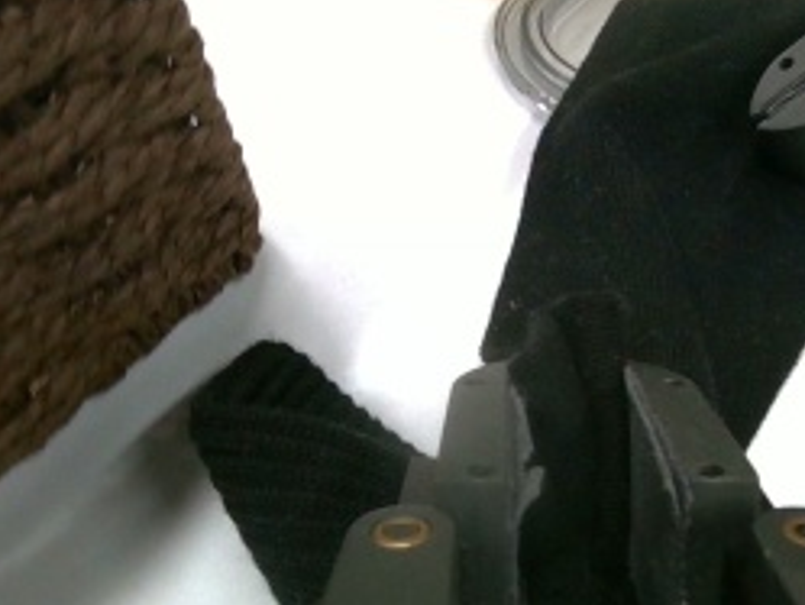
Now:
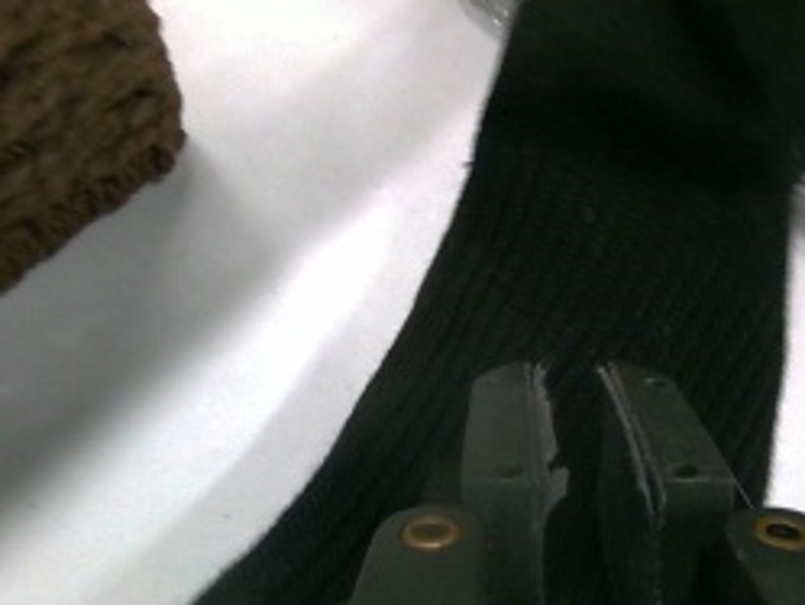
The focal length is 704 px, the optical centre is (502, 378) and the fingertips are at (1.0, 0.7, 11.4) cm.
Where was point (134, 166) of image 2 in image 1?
[218, 271]
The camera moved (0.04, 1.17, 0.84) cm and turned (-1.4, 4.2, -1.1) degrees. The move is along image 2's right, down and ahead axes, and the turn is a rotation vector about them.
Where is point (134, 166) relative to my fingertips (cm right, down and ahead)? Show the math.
Same point in image 1: (218, 271)
Lens distortion: small
Corrected for the turn = (218, 271) rotated by (1.4, -4.2, 1.1) degrees = (157, 243)
Shift in y = 243 - 166 = 77 px
Pixels from centre = 243 - 378 = -135 px
Depth = (focal length · move down - pixels from centre · move ahead) / shift = (704 · 1.17 - (-135) · 0.84) / 77 = (823.68 - (-113.4)) / 77 = 937.08 / 77 = 12.2 cm
Right of the camera = (x - centre x) · depth / focal length = (134 - 502) · 12.2 / 704 = -6.4 cm
Down from the camera = (y - centre y) · depth / focal length = (166 - 378) · 12.2 / 704 = -3.7 cm
From the fingertips = (right, down, depth) - fingertips = (-6.4, -3.7, 12.2) - (1.0, 0.7, 11.4) = (-7.4, -4.4, 0.8) cm
Would closing now pinch that exact spot? no
